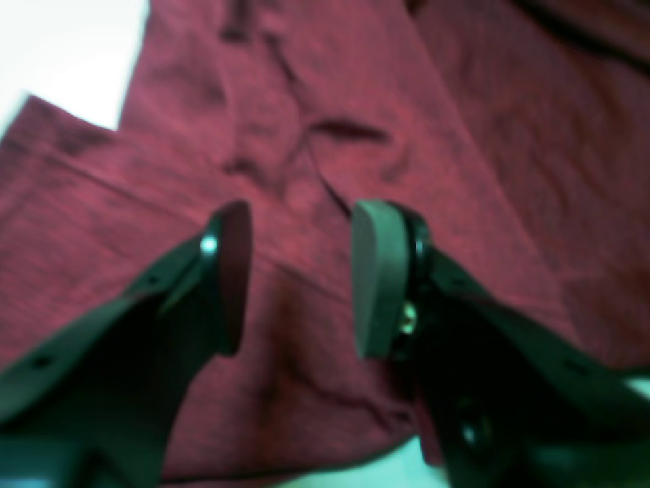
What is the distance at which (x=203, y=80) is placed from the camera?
6.19 inches

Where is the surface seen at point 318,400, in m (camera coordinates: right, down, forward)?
(-0.003, 0.057, 0.133)

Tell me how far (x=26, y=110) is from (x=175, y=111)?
0.197ft

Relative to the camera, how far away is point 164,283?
8.1 centimetres

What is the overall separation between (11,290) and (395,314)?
0.464 ft

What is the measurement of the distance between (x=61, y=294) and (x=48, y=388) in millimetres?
104

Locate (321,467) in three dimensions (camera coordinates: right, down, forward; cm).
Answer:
(-0.1, 8.0, 13.0)

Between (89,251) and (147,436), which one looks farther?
(89,251)

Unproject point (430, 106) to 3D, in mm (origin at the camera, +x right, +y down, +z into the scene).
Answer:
(47, -62, 169)

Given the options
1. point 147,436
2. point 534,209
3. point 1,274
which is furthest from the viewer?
point 534,209

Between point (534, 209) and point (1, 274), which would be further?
point (534, 209)

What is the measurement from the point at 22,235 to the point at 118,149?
50mm

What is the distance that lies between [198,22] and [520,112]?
15.2cm

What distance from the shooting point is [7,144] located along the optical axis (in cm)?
14.2

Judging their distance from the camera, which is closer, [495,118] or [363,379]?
[363,379]

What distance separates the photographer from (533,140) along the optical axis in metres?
0.174

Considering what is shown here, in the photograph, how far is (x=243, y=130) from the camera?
156 mm

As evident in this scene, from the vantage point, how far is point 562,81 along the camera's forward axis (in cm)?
18.2

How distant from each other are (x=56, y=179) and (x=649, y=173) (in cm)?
25.8

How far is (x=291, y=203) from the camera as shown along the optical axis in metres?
0.152

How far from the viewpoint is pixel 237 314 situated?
101mm

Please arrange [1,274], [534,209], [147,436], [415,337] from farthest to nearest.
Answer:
1. [534,209]
2. [1,274]
3. [415,337]
4. [147,436]

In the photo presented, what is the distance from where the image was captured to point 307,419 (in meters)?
0.132
